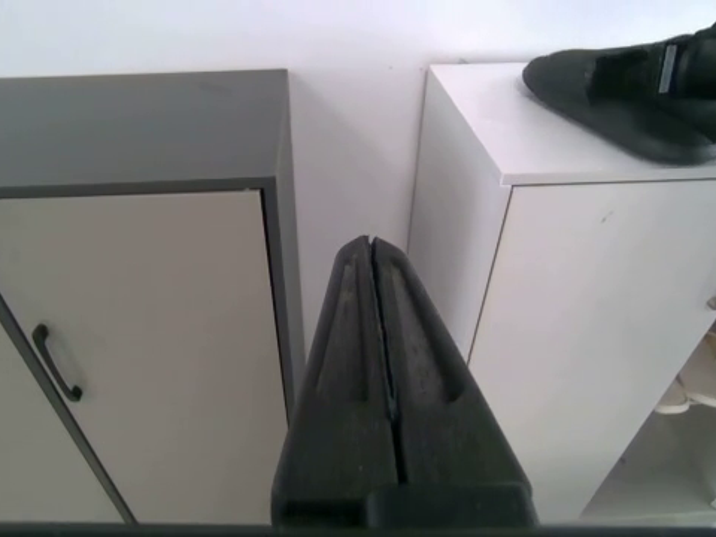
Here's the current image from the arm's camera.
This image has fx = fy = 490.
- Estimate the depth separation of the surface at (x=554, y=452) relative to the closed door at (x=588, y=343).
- around 5.3 inches
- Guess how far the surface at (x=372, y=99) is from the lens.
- around 23.5 inches
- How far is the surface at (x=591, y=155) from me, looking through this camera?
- around 15.7 inches
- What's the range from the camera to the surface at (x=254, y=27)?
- around 20.9 inches
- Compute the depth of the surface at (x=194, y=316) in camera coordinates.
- around 17.1 inches
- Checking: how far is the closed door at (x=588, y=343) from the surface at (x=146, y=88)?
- around 20.8 inches
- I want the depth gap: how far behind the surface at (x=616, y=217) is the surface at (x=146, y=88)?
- around 3.7 inches
